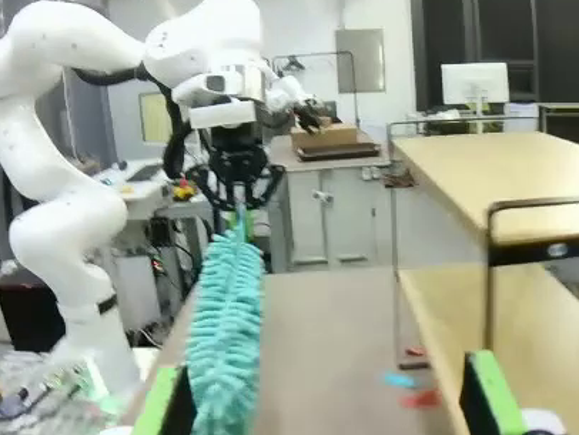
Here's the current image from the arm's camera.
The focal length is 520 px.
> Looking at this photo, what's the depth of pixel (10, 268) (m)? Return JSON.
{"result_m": 3.780}
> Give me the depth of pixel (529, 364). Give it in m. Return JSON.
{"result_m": 0.433}
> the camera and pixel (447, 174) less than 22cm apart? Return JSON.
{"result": false}
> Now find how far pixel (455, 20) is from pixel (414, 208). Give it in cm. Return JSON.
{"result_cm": 267.2}
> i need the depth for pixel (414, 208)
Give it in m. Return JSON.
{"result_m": 4.583}
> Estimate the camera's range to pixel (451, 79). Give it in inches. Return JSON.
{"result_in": 193.8}
